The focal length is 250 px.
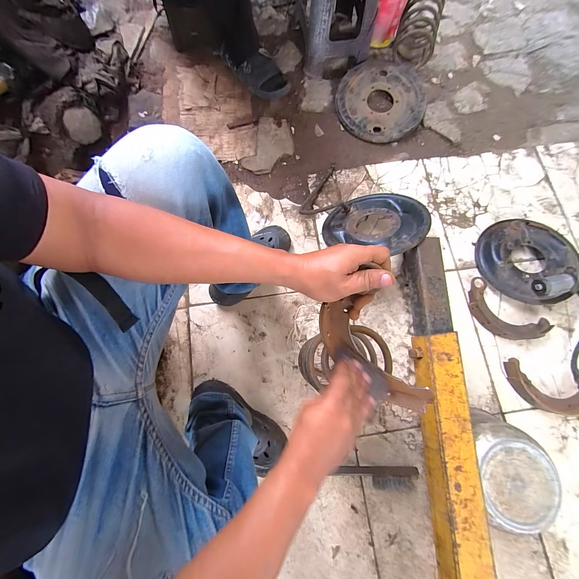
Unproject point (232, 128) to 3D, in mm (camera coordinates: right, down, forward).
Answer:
(-195, -546, 836)

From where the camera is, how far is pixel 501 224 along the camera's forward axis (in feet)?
2.484

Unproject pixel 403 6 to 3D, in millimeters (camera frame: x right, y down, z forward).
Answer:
(377, -938, 816)

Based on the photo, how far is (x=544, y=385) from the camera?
25.99 inches

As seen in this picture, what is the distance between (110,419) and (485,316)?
2.796ft

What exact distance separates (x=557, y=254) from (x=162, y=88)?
1.360m

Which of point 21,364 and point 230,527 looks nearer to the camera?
point 21,364

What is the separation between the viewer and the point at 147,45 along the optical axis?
0.875m

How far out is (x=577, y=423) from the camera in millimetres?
633

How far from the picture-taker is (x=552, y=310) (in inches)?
27.98

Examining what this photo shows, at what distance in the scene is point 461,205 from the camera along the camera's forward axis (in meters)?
0.795

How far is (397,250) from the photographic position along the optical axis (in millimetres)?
580

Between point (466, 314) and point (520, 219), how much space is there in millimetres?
344

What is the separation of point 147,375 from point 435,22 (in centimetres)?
133.1

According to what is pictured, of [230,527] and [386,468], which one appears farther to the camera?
[386,468]

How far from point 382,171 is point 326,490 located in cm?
94.0

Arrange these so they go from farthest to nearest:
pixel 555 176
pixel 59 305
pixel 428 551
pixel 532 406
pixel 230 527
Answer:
pixel 555 176 > pixel 532 406 > pixel 428 551 > pixel 59 305 > pixel 230 527

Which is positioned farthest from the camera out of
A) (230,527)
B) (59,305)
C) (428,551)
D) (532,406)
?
(532,406)

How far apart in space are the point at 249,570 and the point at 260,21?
4.934 ft

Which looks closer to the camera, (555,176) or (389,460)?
(389,460)

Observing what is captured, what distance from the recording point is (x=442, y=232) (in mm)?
780

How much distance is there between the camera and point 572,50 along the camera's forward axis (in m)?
0.914

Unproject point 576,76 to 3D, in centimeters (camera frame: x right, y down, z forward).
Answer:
(106.0, -78.9, 91.1)
